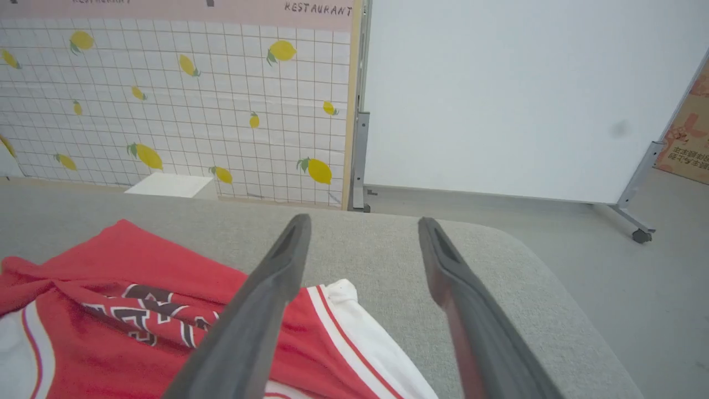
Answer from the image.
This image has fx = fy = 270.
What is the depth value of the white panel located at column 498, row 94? approx. 93.9 centimeters
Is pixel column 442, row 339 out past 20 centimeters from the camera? yes
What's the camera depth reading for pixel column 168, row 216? approx. 38.2 centimeters
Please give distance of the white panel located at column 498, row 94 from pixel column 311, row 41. approx. 65.0 centimeters
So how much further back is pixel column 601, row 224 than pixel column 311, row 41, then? approx. 40.5 centimeters
